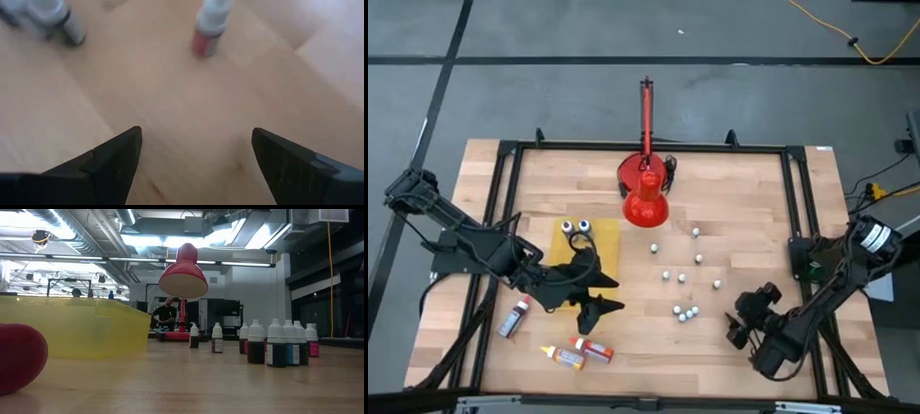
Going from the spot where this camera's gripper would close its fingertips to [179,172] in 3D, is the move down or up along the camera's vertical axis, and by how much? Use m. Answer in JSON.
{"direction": "down", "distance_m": 0.022}

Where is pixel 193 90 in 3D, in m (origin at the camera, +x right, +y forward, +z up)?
(0.008, 0.123, 0.007)

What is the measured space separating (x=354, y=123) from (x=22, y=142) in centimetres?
20.9

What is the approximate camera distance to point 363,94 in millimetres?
132

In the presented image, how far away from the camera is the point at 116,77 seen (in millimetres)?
122

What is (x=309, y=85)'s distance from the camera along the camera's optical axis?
0.131m

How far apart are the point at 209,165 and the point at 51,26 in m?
0.120

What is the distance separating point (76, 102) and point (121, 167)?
0.064 meters

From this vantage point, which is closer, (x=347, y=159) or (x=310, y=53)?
(x=347, y=159)

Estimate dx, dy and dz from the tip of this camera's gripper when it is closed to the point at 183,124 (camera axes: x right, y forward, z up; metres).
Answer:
(-0.009, 0.006, 0.004)

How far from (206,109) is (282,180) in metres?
0.057

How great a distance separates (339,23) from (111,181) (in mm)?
201

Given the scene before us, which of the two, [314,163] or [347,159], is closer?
[314,163]

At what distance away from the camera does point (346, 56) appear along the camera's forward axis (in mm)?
142

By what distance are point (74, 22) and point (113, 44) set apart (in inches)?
1.03

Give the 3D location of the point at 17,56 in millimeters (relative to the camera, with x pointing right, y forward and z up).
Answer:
(-110, 122, 30)

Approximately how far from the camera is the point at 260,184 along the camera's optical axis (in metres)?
0.107

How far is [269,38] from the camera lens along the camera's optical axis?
0.466ft

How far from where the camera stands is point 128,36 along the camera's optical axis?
5.24 inches

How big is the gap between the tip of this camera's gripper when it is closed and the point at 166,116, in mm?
23

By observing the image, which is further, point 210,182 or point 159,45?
point 159,45

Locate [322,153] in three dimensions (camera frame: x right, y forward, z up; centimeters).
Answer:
(8.9, 11.5, -3.3)

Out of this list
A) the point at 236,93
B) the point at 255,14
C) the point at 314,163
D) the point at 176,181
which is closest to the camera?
the point at 314,163

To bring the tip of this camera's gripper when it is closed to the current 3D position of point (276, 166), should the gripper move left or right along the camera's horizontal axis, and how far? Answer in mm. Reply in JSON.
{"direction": "right", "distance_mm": 32}

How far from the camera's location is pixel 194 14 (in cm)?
14.4

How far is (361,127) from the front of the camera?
12.3cm

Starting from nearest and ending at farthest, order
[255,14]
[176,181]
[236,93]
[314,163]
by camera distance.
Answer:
[314,163]
[176,181]
[236,93]
[255,14]
